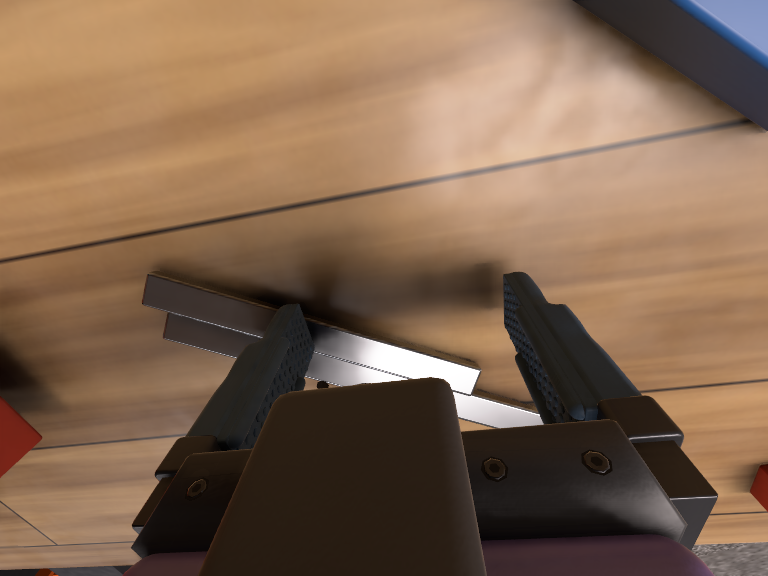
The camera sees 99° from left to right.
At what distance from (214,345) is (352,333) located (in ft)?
0.24

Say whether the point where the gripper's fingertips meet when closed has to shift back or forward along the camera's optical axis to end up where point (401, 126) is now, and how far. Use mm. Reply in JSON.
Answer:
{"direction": "back", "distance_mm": 27}

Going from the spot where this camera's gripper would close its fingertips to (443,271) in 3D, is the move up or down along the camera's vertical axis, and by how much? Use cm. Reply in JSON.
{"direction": "up", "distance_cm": 2.0}

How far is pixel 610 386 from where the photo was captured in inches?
3.25

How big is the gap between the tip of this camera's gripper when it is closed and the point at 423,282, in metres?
0.02

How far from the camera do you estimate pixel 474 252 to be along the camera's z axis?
0.15 meters

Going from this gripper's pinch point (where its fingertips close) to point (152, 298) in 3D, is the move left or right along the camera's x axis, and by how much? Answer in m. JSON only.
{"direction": "left", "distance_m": 0.123}

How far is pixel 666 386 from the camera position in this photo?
0.618 ft

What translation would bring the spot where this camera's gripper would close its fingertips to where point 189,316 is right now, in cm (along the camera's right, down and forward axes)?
(-10.7, 0.2, 0.7)

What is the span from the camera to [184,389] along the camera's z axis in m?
0.21

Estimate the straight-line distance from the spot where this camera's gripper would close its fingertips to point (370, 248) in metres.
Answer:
0.04

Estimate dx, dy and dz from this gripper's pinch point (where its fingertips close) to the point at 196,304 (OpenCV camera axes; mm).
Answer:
(-102, -4, 6)

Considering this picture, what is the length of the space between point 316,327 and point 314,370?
0.03 m

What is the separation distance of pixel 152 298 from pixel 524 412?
0.21 metres

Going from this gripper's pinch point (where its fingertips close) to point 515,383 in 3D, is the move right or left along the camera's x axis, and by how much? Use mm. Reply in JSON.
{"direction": "right", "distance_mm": 69}

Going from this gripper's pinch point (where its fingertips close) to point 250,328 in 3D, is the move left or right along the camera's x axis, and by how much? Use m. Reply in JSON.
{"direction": "left", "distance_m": 0.077}

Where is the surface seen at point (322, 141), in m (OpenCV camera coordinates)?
(-0.025, -0.060, 0.134)

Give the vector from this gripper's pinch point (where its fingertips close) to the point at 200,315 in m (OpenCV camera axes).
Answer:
(-0.101, 0.002, 0.007)

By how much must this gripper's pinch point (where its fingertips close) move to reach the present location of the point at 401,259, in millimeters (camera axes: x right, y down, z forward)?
(0, -26, 1)

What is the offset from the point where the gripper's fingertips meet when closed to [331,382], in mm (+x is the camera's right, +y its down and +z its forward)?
(-38, 40, 25)
